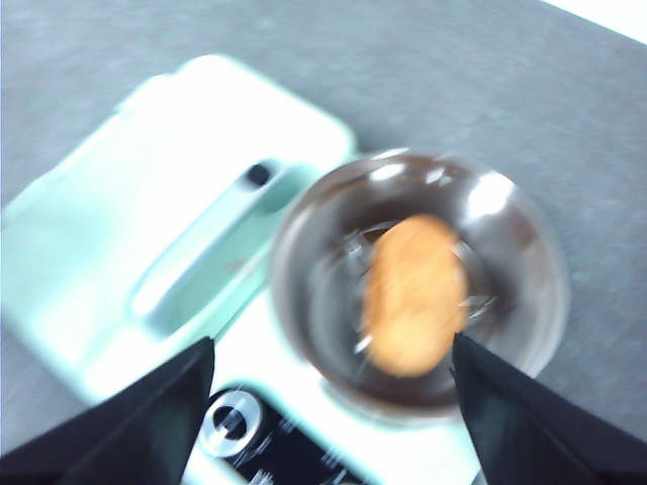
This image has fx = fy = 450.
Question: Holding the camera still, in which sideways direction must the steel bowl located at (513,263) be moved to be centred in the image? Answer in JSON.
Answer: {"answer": "left"}

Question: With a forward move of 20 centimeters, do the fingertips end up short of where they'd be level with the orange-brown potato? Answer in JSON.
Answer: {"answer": false}

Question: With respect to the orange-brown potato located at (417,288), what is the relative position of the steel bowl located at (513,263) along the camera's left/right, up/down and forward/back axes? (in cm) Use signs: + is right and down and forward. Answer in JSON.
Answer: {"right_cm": 5.9, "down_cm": -1.3, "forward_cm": 2.1}

